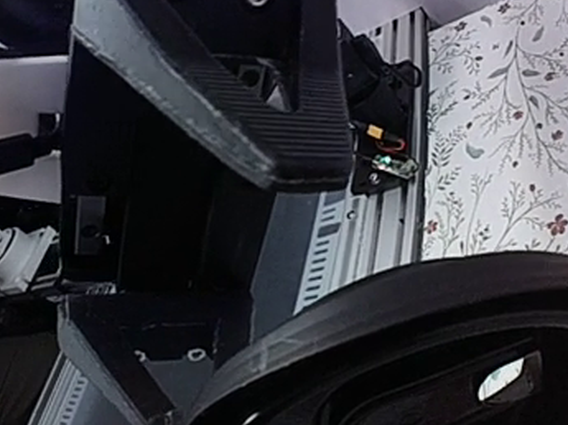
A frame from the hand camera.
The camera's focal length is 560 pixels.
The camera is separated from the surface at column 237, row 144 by 8.8 centimeters.
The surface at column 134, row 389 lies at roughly 14.1 centimeters from the camera.
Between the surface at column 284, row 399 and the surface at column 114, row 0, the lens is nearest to the surface at column 284, row 399.
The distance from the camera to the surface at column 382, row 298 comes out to 7.0 centimeters.
